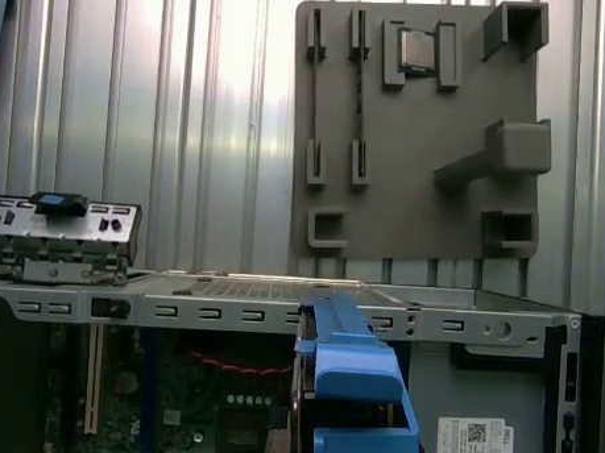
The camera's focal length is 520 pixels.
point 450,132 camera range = 44.0 centimetres.
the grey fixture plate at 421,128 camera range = 43.9 centimetres.
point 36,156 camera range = 43.5 centimetres.
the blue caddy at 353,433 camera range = 10.6 centimetres.
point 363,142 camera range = 41.5 centimetres.
